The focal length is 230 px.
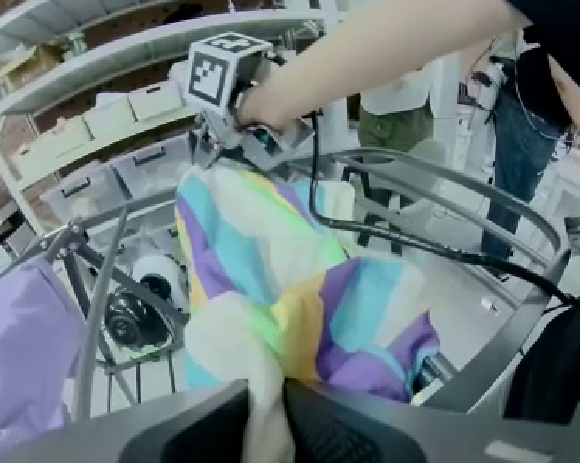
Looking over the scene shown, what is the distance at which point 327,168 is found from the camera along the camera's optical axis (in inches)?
61.99

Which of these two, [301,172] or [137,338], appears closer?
[301,172]

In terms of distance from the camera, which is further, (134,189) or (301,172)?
(134,189)

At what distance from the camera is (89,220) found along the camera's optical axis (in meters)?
0.319

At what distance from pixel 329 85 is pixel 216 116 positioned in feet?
0.414

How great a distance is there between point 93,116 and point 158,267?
84.5cm

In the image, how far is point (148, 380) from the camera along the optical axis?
0.885m

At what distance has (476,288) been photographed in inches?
45.86

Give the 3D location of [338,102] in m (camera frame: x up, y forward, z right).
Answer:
(0.807, 1.407, 0.312)

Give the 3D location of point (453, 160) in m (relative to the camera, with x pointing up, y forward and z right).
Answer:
(0.856, 2.446, 1.870)

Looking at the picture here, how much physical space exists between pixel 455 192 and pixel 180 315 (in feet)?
8.491

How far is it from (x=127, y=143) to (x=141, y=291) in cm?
145.2

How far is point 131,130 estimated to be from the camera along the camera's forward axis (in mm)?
996

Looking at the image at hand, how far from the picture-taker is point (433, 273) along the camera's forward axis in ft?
4.304

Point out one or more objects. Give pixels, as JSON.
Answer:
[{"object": "cloth", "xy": [272, 443]}]

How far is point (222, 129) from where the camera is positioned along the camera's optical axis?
0.838 ft

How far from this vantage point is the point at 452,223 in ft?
5.672
